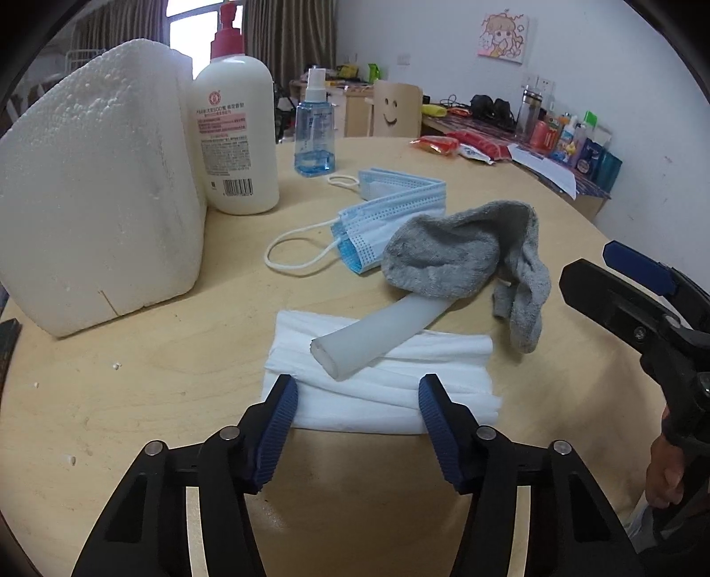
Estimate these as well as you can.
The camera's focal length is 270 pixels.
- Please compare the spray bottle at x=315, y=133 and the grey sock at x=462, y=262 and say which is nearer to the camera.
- The grey sock.
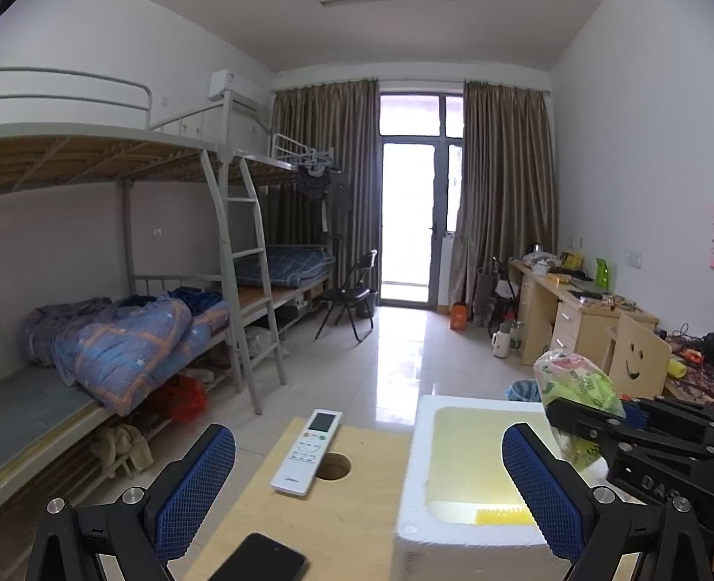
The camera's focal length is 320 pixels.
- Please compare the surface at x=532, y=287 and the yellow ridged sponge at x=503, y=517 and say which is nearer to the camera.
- The yellow ridged sponge at x=503, y=517.
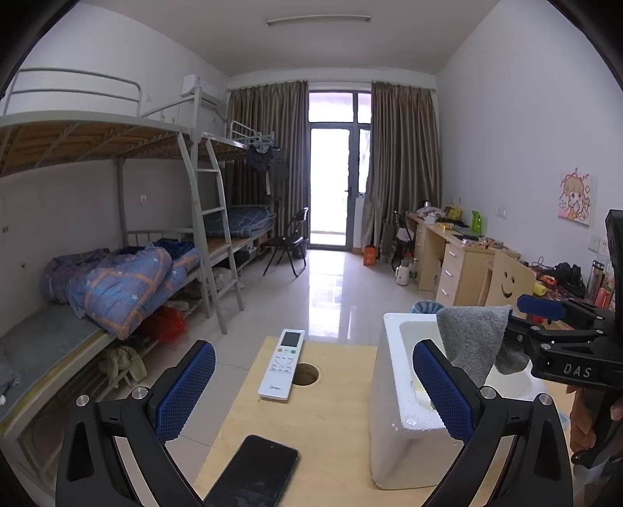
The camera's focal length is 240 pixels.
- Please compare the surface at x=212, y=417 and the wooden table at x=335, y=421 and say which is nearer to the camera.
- The wooden table at x=335, y=421.
